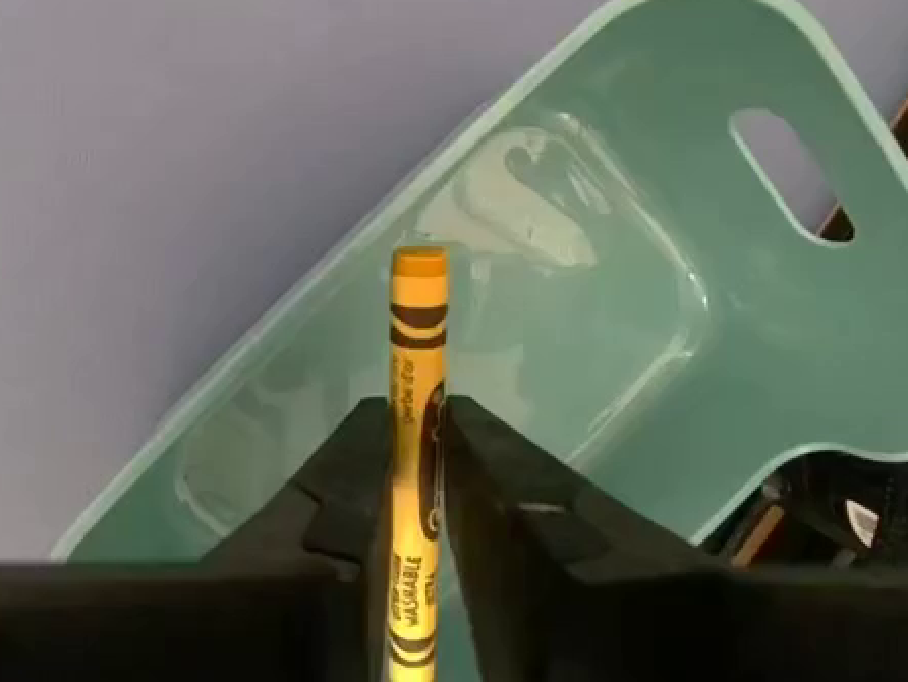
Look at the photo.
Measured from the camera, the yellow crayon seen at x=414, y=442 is 100 mm away.
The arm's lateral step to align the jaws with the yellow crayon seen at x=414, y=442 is 3 mm left.
